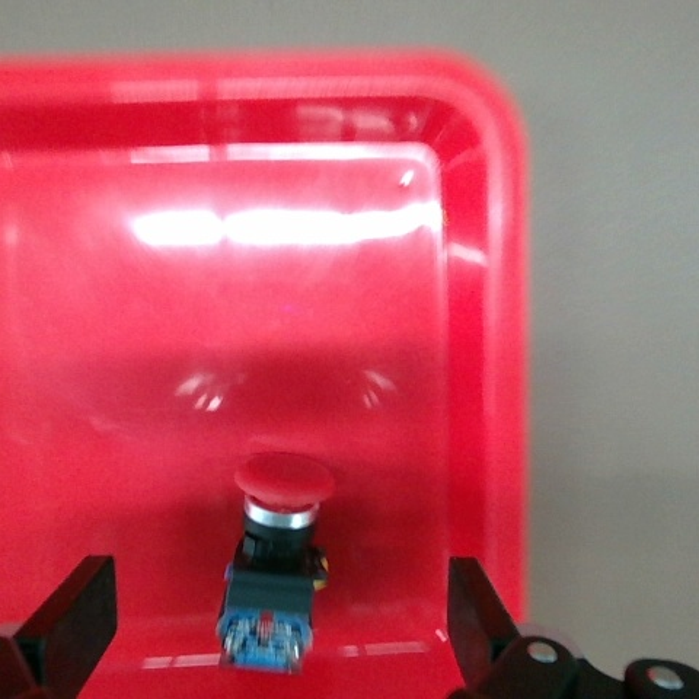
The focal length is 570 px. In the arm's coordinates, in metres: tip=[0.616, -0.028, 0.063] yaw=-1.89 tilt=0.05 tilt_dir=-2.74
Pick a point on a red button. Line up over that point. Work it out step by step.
Red button: at (277, 561)
Where the gripper would land: (287, 515)
Error right in the picture ≈ -0.004 m
Error up in the picture ≈ -0.019 m
Picture right, in the arm's axes = (cos(yaw), sin(yaw)) = (cos(-1.89), sin(-1.89)) = (-0.314, -0.949)
Picture up, in the arm's axes = (-sin(yaw), cos(yaw)) = (0.949, -0.314)
Move = error right * picture right + error up * picture up = -0.004 * (-0.314, -0.949) + (-0.019) * (0.949, -0.314) = (-0.017, 0.010) m
New position = tip + move = (0.616, -0.028) + (-0.017, 0.010) = (0.599, -0.018) m
Length of the move = sqrt((-0.017)^2 + 0.010^2) = 0.01972 m
Lined up before moving (within 0.02 m)? 0.01972 < 0.02, so yes
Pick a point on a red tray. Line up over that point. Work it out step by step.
Red tray: at (140, 364)
Where the gripper would land: (287, 515)
Error right in the picture ≈ -0.058 m
Error up in the picture ≈ 0.051 m
Picture right, in the arm's axes = (cos(yaw), sin(yaw)) = (cos(-1.89), sin(-1.89)) = (-0.314, -0.949)
Picture up, in the arm's axes = (-sin(yaw), cos(yaw)) = (0.949, -0.314)
Move = error right * picture right + error up * picture up = -0.058 * (-0.314, -0.949) + 0.051 * (0.949, -0.314) = (0.067, 0.039) m
New position = tip + move = (0.616, -0.028) + (0.067, 0.039) = (0.683, 0.011) m
Length of the move = sqrt(0.067^2 + 0.039^2) = 0.078 m
Lined up before moving (within 0.02 m)? 0.078 >= 0.02, so no
